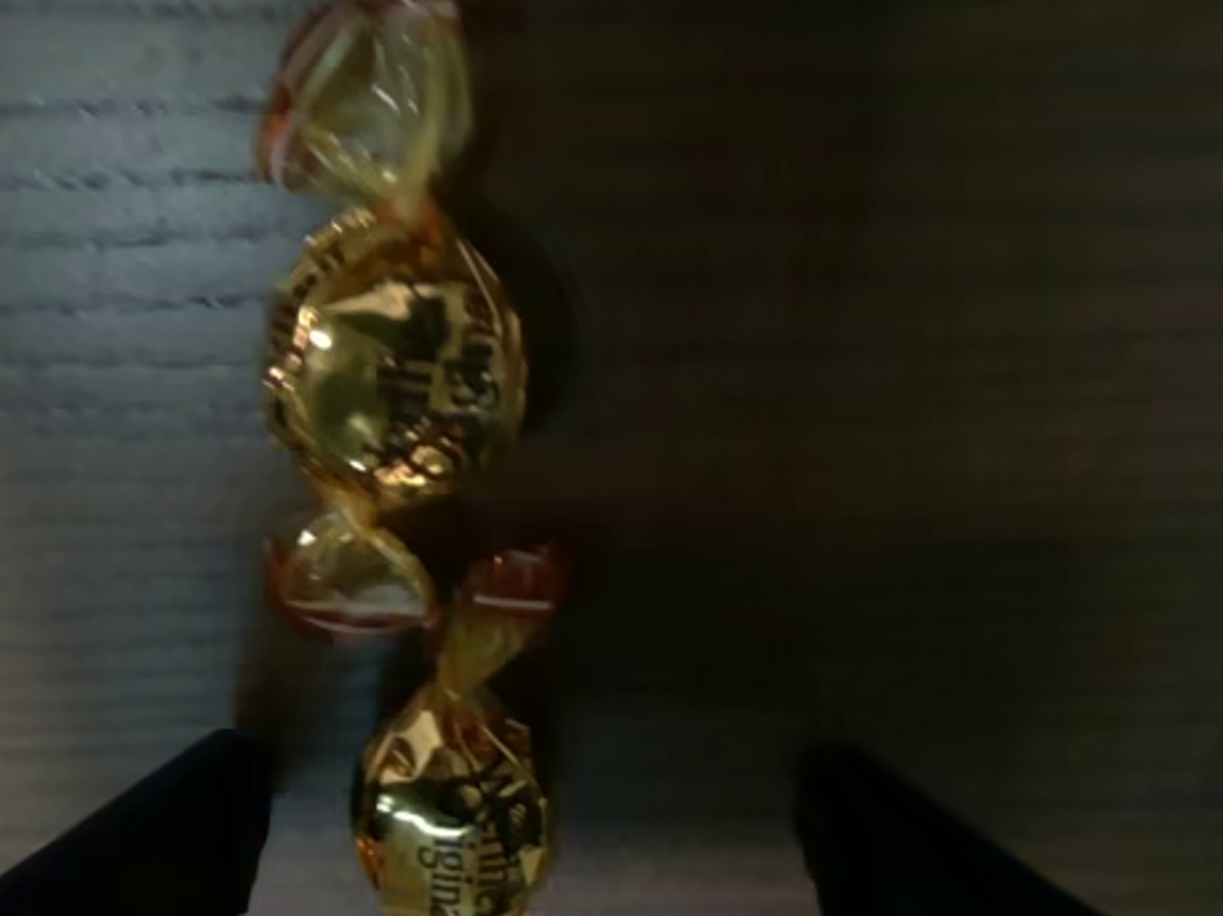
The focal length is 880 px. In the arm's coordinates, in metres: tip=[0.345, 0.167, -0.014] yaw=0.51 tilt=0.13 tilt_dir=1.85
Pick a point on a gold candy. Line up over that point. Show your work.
Gold candy: at (460, 823)
Going straight down, the gripper lands at: (545, 738)
Error right in the picture: about -0.008 m
Error up in the picture: about 0.001 m
Picture right, in the arm's axes = (cos(yaw), sin(yaw)) = (cos(0.51), sin(0.51)) = (0.873, 0.488)
Picture up, in the arm's axes = (-sin(yaw), cos(yaw)) = (-0.488, 0.873)
Move = error right * picture right + error up * picture up = -0.008 * (0.873, 0.488) + 0.001 * (-0.488, 0.873) = (-0.007, -0.003) m
New position = tip + move = (0.345, 0.167) + (-0.007, -0.003) = (0.338, 0.164) m
Length of the move = sqrt((-0.007)^2 + (-0.003)^2) = 0.008 m
Lined up before the move (within 0.02 m)? 0.008 < 0.02, so yes
